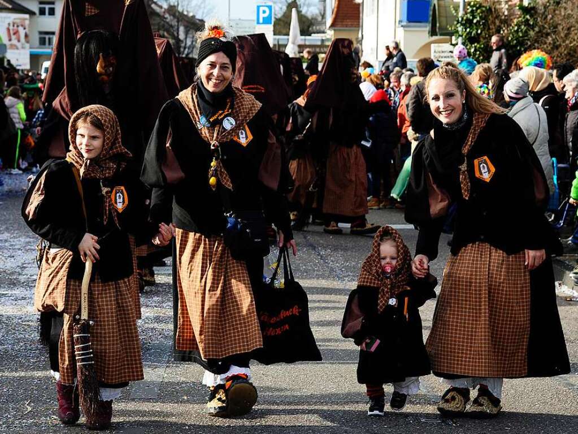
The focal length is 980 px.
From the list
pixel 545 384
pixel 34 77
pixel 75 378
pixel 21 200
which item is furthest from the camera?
pixel 34 77

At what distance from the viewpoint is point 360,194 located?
11.4m

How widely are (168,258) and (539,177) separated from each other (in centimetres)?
573

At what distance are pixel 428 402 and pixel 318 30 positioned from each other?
241 feet

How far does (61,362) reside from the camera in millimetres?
4863

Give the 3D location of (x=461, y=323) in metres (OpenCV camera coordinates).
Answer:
(0.89, 0.55, 5.04)

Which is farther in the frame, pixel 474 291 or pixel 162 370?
pixel 162 370

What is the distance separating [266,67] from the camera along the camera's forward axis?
1034 cm

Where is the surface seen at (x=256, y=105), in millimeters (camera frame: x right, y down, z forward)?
(-170, -589, 5176)

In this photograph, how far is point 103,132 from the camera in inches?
195

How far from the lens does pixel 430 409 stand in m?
5.25

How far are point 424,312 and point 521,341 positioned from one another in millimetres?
2615

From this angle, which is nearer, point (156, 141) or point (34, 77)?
point (156, 141)

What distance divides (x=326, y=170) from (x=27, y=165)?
10496mm

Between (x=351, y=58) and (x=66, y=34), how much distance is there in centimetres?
562

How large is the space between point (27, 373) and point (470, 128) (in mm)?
3020

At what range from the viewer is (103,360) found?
4.89 m

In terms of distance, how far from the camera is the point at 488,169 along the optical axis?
16.3ft

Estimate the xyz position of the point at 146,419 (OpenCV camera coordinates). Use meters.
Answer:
(-0.74, 1.05, 5.09)

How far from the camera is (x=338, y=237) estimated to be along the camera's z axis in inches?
450

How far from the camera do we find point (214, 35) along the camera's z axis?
5.08 m

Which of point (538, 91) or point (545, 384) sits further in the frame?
point (538, 91)

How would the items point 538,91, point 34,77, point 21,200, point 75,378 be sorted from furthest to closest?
point 34,77, point 21,200, point 538,91, point 75,378
